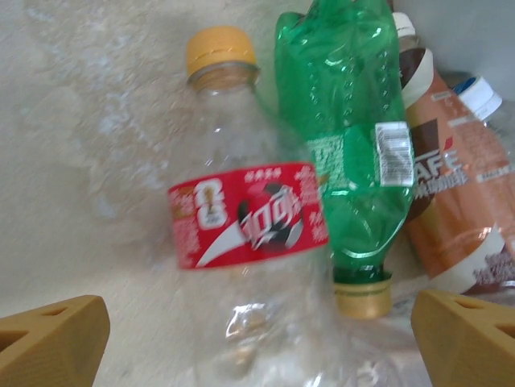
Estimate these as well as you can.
(1) If the camera swivels sideways, in which direction, right or left, does the green bottle at column 336, row 52 get centred before it is lost?
Solution: right
(2) Would a gripper entering from the left border of the photo reach the green bottle at column 336, row 52 sooner than one entering from the right border?
Solution: no
